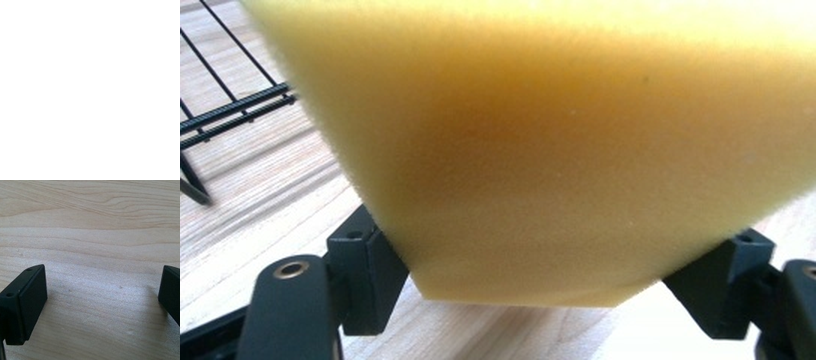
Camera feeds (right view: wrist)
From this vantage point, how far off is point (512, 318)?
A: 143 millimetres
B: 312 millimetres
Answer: A
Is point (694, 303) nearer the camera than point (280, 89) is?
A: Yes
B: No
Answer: A
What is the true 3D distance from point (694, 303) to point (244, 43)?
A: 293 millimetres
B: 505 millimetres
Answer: A
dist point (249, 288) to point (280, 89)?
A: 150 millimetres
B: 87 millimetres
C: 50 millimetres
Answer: B
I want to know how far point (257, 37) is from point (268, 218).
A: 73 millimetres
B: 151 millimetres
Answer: B
